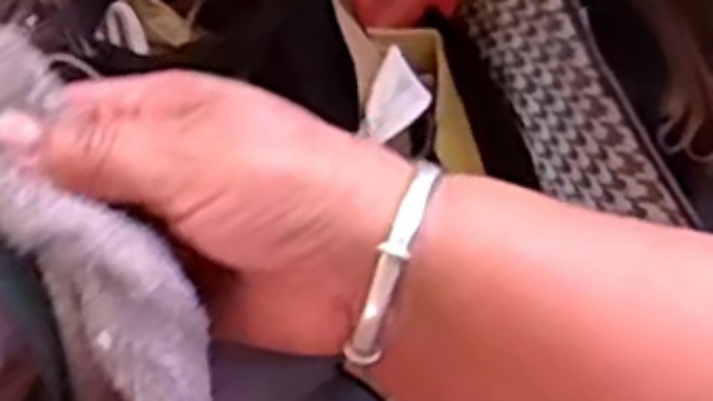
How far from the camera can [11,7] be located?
730 mm

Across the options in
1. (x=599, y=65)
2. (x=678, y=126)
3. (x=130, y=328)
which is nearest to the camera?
(x=130, y=328)

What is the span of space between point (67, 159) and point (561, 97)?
51.0 cm

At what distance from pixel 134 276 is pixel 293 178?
4.8 centimetres

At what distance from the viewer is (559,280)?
1.073 feet

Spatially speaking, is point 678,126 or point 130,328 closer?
point 130,328

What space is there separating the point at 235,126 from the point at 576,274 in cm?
9.6

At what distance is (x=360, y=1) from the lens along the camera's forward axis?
96.4 cm

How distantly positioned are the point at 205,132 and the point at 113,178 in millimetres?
27

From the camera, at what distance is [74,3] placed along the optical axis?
748 millimetres

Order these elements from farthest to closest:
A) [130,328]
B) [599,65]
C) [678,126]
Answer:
[678,126], [599,65], [130,328]

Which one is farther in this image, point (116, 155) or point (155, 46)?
point (155, 46)

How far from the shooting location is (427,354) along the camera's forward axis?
33.9cm

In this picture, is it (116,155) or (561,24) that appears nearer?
(116,155)

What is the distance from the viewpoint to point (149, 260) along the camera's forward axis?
1.035 feet

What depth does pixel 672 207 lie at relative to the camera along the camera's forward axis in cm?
72.1

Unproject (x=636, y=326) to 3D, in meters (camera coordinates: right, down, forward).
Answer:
(0.070, 0.032, 0.323)

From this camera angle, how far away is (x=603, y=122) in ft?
2.424

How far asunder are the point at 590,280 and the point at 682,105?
2.041 ft

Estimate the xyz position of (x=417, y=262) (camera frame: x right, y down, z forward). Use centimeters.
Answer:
(1.6, 1.6, 33.1)

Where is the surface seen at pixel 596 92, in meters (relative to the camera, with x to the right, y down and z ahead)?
(0.139, -0.063, 0.738)

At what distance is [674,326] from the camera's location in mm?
323

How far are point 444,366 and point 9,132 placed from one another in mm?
132
